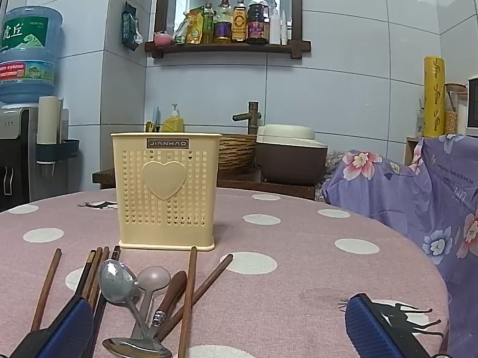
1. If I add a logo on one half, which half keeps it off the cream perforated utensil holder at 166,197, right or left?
Right.
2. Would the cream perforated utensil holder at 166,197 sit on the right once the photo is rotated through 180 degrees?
Yes.
